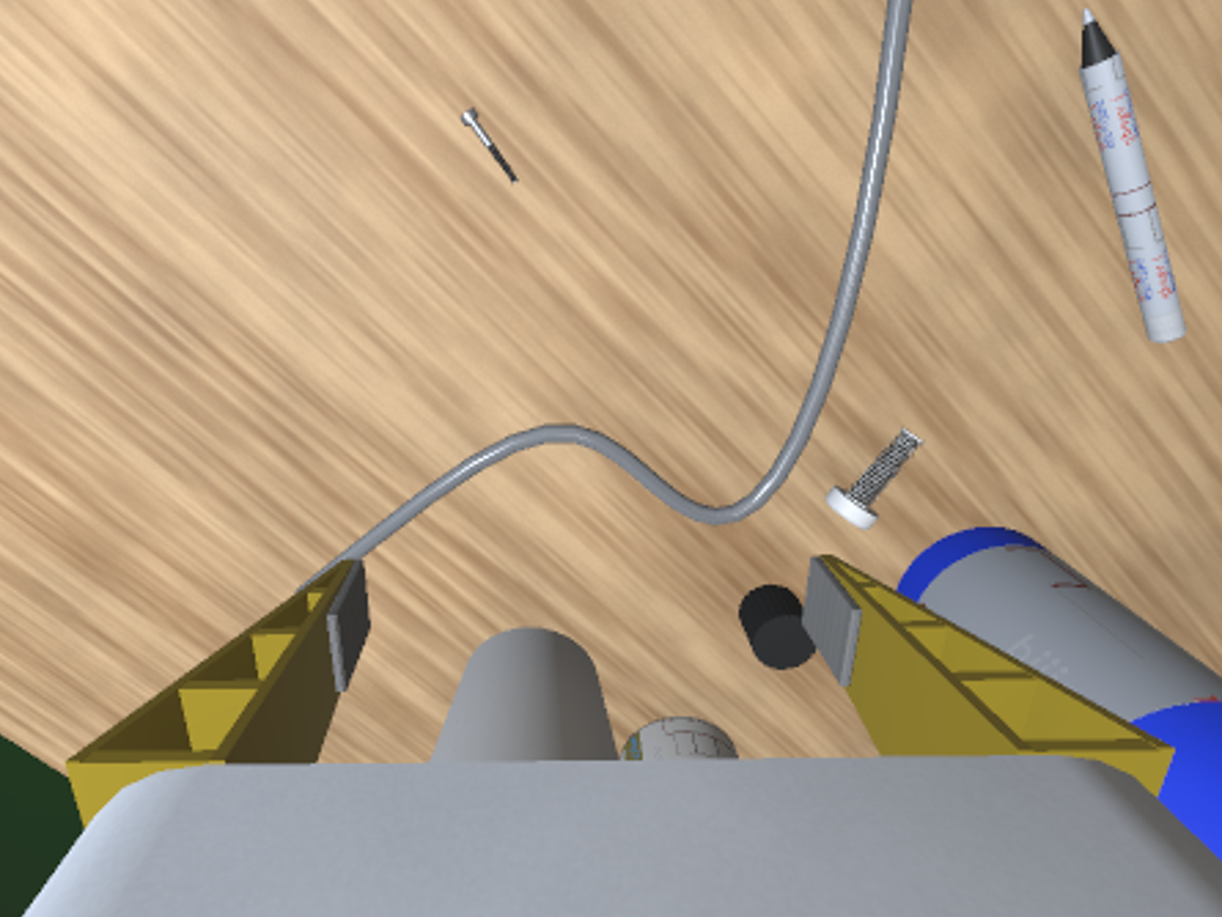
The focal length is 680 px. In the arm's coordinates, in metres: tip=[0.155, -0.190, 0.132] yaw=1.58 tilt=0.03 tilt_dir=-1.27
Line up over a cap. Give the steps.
Cap: at (775, 627)
Spot straight below the gripper: (575, 426)
Gap right in the picture ≈ 0.076 m
Gap up in the picture ≈ -0.076 m
Picture right, in the arm's axes = (cos(yaw), sin(yaw)) = (cos(1.58), sin(1.58)) = (-0.009, 1.000)
Picture up, in the arm's axes = (-sin(yaw), cos(yaw)) = (-1.000, -0.009)
Move = gap right · picture right + gap up · picture up = 0.076 · (-0.009, 1.000) + (-0.076) · (-1.000, -0.009) = (0.075, 0.077) m
New position = tip + move = (0.155, -0.190) + (0.075, 0.077) = (0.230, -0.113) m
Length of the move = √(0.075² + 0.077²) = 0.107 m
Already lined up (within 0.02 m)? 0.107 ≥ 0.02, so no
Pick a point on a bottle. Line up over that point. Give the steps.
Bottle: at (1102, 665)
Spot straight below the gripper: (575, 426)
Gap right in the picture ≈ 0.149 m
Gap up in the picture ≈ -0.046 m
Picture right, in the arm's axes = (cos(yaw), sin(yaw)) = (cos(1.58), sin(1.58)) = (-0.009, 1.000)
Picture up, in the arm's axes = (-sin(yaw), cos(yaw)) = (-1.000, -0.009)
Move = gap right · picture right + gap up · picture up = 0.149 · (-0.009, 1.000) + (-0.046) · (-1.000, -0.009) = (0.045, 0.149) m
New position = tip + move = (0.155, -0.190) + (0.045, 0.149) = (0.200, -0.041) m
Length of the move = √(0.045² + 0.149²) = 0.156 m
Already lined up (within 0.02 m)? 0.156 ≥ 0.02, so no
